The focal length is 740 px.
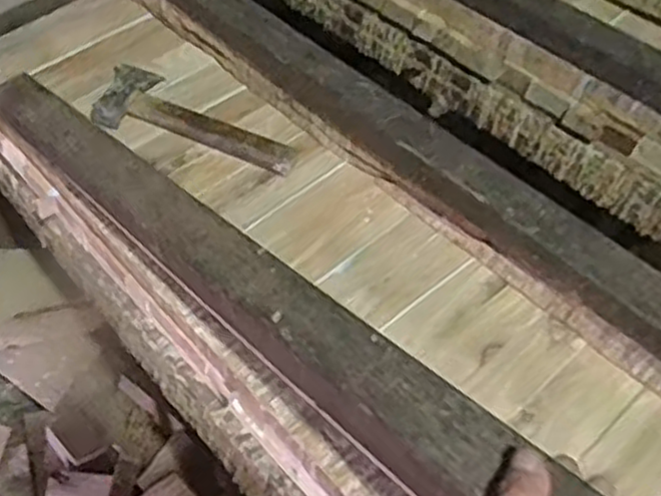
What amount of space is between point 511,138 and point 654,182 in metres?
0.20

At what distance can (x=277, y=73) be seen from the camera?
94.4 cm

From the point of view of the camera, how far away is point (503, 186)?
845mm

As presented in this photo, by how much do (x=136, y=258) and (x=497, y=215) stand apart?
15.16 inches

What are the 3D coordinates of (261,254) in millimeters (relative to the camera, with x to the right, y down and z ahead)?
(-63, 5, 648)

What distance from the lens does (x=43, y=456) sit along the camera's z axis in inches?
48.91

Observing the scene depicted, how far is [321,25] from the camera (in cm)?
132.7

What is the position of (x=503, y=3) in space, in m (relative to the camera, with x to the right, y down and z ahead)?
(0.232, -0.343, 1.085)

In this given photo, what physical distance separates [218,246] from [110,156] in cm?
19.0

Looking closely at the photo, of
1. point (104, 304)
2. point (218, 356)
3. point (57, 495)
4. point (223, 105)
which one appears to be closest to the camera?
point (218, 356)

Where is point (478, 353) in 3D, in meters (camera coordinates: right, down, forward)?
(0.144, 0.107, 0.822)

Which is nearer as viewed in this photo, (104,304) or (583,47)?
(104,304)

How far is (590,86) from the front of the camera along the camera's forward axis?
1055mm

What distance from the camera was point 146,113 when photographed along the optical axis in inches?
37.87

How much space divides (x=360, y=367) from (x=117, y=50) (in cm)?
72.4

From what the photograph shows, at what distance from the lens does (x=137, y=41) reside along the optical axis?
1.09m

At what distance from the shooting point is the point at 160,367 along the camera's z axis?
83.5 centimetres

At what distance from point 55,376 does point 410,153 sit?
2.674 ft

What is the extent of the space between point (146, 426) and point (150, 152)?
550mm

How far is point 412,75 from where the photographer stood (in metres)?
1.24

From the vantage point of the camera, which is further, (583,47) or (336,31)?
(336,31)

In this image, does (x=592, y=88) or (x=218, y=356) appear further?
(x=592, y=88)

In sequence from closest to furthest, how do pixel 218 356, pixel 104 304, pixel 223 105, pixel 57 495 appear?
1. pixel 218 356
2. pixel 104 304
3. pixel 223 105
4. pixel 57 495
